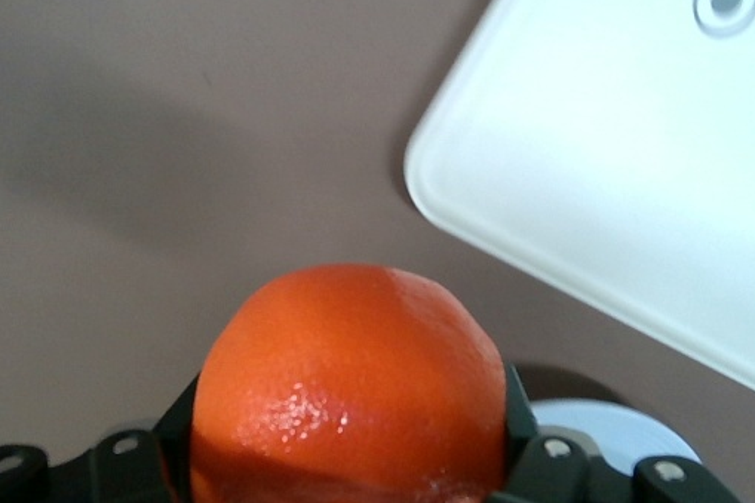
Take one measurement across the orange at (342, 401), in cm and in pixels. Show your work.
Actual size: about 6.7 cm
Endpoints: (195, 401), (505, 401)
Apparent size = 505 - 195 = 310 px
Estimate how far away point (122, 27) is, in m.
0.270
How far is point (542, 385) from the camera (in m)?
0.348
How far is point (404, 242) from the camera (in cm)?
31.4
